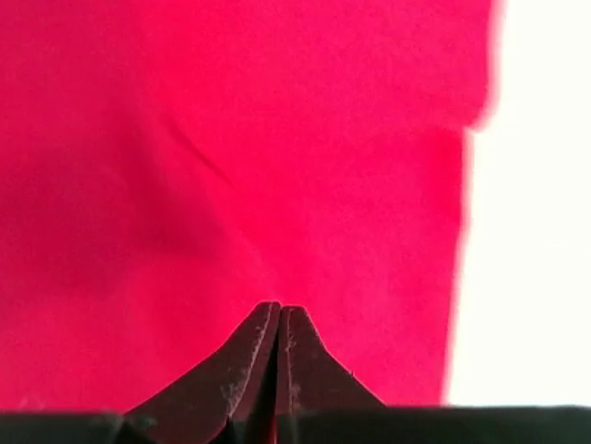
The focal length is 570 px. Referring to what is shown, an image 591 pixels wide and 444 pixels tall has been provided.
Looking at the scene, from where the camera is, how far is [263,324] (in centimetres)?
12.5

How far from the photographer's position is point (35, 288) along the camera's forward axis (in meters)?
0.187

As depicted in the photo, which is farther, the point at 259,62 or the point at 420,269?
the point at 420,269

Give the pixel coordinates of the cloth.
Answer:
(206, 111)

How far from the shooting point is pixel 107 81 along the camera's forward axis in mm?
182

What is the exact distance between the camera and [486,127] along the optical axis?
0.264 meters

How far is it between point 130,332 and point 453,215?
0.499ft

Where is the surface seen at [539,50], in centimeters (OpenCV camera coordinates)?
(11.4, -8.0, 26.8)

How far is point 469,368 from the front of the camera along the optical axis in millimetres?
308

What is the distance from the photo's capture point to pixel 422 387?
0.937 feet

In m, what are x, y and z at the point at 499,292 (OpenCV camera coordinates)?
(0.110, 0.038, 0.303)

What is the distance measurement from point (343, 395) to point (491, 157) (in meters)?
0.212

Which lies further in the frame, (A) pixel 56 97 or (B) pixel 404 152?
(B) pixel 404 152

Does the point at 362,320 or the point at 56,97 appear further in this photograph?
the point at 362,320

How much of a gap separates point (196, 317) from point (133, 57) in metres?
0.095

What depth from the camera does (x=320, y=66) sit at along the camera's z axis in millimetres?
211

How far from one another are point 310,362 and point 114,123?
120 mm

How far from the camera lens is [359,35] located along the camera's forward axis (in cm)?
21.5
